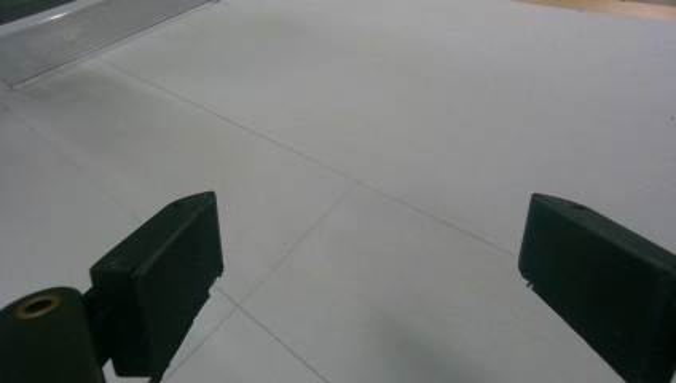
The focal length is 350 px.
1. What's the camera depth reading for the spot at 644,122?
0.217 metres
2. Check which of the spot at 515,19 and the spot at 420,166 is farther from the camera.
the spot at 515,19
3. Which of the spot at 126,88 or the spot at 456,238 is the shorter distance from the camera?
the spot at 456,238
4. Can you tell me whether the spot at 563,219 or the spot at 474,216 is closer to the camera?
the spot at 563,219
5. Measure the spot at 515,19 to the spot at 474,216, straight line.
0.253 metres
